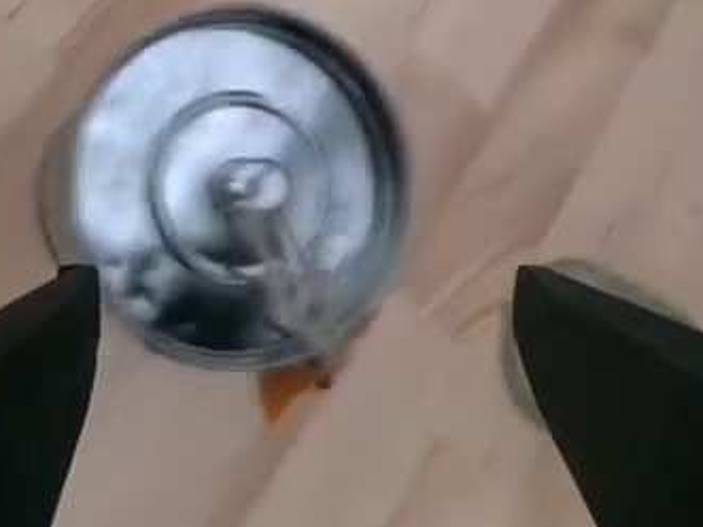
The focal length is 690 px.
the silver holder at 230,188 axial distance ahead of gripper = 3.5 cm
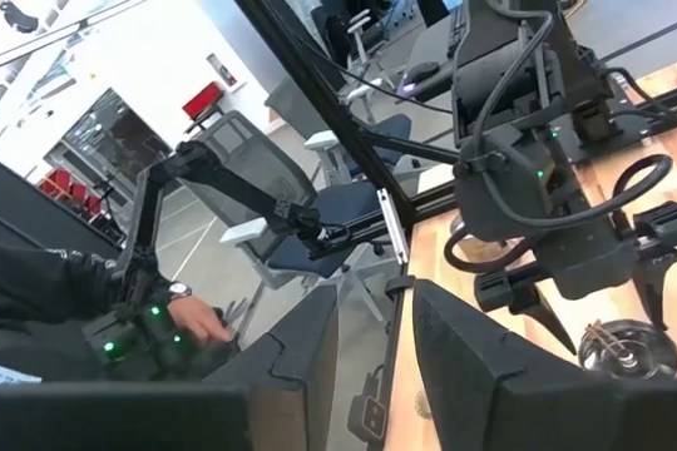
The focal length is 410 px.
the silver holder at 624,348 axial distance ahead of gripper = 20.3 cm
